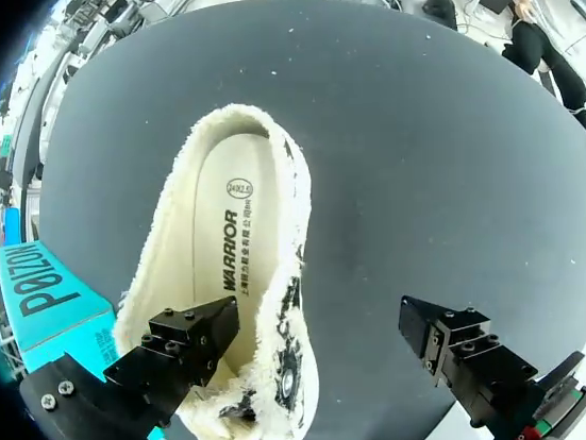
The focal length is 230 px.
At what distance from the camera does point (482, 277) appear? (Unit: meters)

0.127 meters.

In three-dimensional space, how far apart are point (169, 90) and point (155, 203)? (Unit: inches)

4.2 inches.

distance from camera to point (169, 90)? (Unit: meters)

0.166 meters.

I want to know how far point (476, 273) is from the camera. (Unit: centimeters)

12.8 centimeters.

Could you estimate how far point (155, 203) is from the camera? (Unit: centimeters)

16.9 centimeters.

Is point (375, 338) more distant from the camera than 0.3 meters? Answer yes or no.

No.

